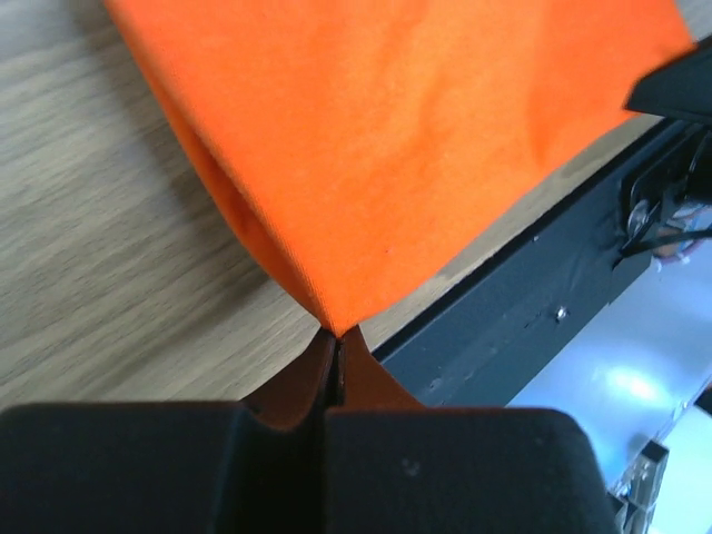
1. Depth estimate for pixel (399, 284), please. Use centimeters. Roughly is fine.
I'd say 17 centimeters.
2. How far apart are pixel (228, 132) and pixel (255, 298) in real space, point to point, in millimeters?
That's roughly 67 millimeters.
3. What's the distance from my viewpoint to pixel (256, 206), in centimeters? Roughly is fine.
Roughly 14 centimeters.
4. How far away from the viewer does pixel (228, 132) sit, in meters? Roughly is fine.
Roughly 0.13 meters.
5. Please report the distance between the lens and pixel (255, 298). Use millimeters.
It's 173 millimeters away.
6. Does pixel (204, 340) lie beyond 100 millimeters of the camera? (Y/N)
Y
